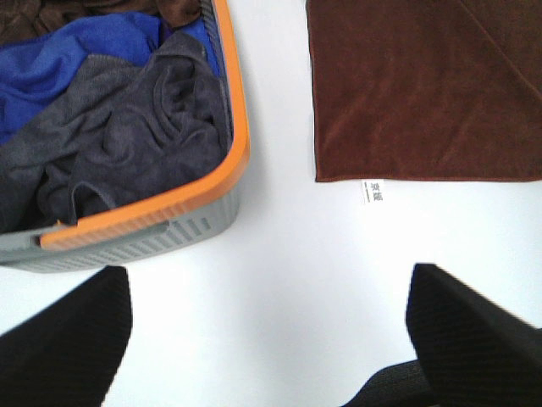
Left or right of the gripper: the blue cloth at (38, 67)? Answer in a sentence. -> In the photo, the blue cloth at (38, 67) is found to the left of the gripper.
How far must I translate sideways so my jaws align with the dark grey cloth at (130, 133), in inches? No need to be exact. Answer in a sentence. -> To line the gripper up with the dark grey cloth at (130, 133), it needs to move 5 in to the left.
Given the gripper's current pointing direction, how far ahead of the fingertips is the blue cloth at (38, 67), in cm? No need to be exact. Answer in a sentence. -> The approach-axis offset between the TCP and the blue cloth at (38, 67) is 32 cm.
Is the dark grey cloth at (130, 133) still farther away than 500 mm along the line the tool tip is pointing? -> no
